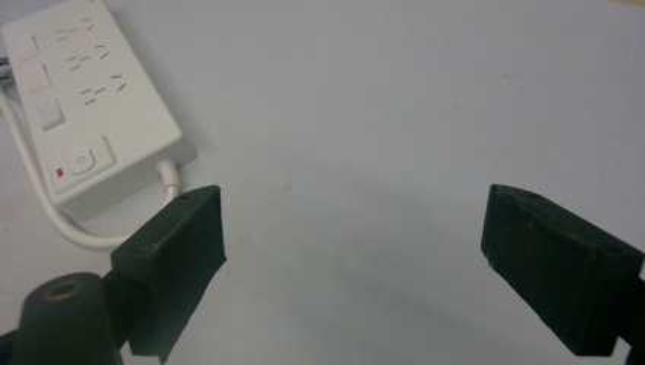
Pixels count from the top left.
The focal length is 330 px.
Q: Where along the depth axis is pixel (329,236), counting from the camera? No need to be exact.
A: Roughly 194mm
Q: Am I right that pixel (388,84) is closer to the camera than pixel (601,339), or not? True or false?
A: False
Q: Tell me the distance from the viewpoint to pixel (519,92). No need to be exact.
A: Roughly 236mm
Q: Figure out whether pixel (629,180) or pixel (615,47) is nearer the camera.
A: Pixel (629,180)
Q: For the log: distance between pixel (519,92) and pixel (329,236)? No need to be exact.
A: Roughly 174mm
Q: Report the depth value at pixel (458,128). No need to be exact.
A: Roughly 224mm
Q: What distance is there between pixel (615,47) and pixel (629,180)? No need to be exact.
A: Roughly 121mm
